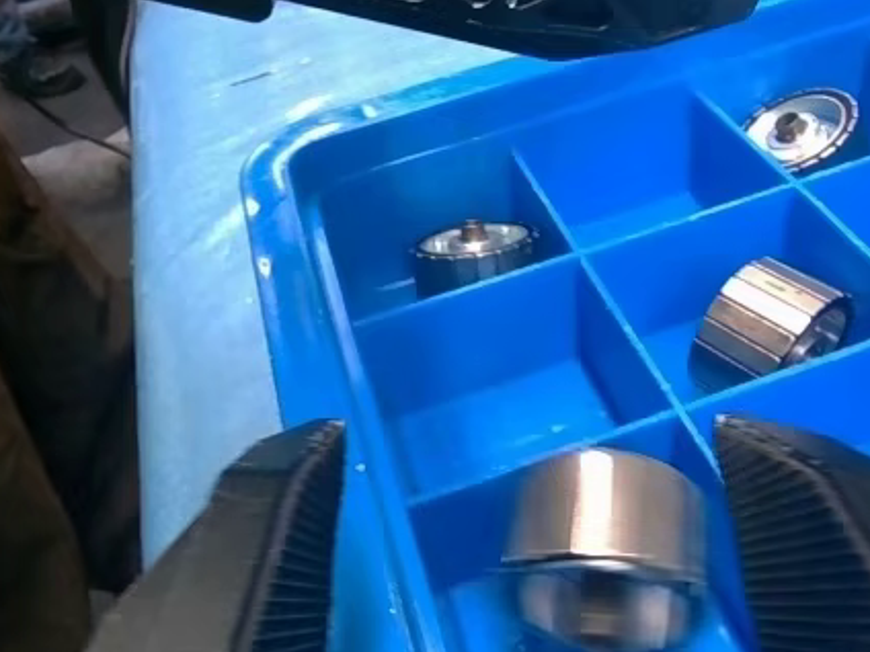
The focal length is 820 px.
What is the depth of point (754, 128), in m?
0.232
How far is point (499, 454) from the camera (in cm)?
19.8
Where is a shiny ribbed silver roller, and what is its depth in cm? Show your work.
Location: (774, 316)
Opposite edges: (696, 338), (842, 291)
Apparent size = √((842 − 696)² + (338 − 291)²) = 153 px
True size ≈ 3.2 cm
Distance = focal length × true size ÷ apparent size = 820 × 3.2 ÷ 153 = 17.2 cm
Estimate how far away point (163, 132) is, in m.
0.356
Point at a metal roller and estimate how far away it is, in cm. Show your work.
Location: (606, 546)
Opposite edges: (585, 648), (633, 455)
Apparent size = √((633 − 585)² + (648 − 455)²) = 199 px
True size ≈ 3.5 cm
Distance = focal length × true size ÷ apparent size = 820 × 3.5 ÷ 199 = 14.4 cm
